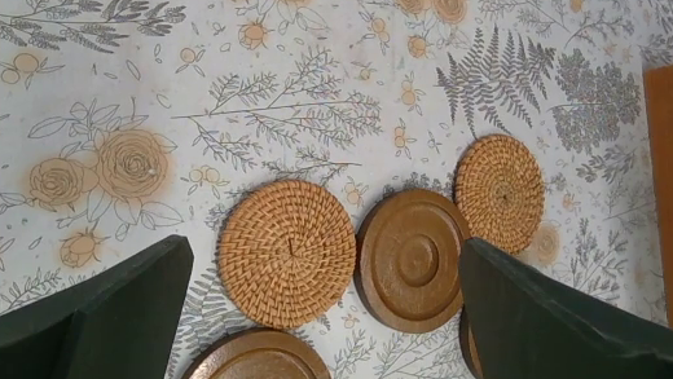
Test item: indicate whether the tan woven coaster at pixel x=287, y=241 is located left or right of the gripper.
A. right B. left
B. left
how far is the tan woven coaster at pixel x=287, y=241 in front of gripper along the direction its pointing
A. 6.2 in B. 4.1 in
B. 4.1 in
